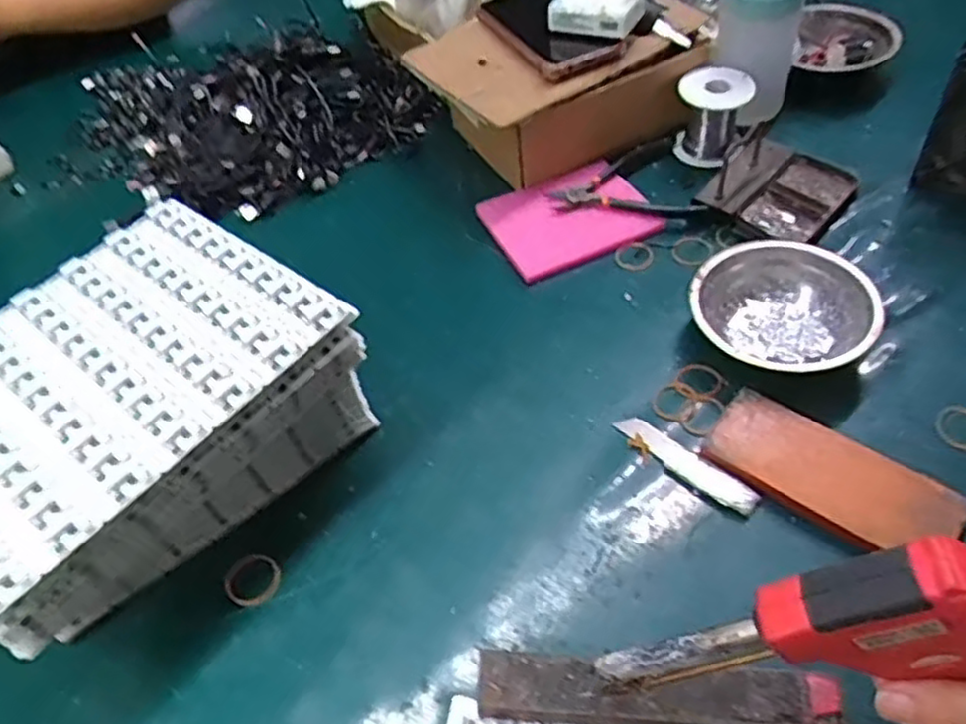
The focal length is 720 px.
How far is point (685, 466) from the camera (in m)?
0.491
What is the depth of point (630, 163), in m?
0.690
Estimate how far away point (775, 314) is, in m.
0.524
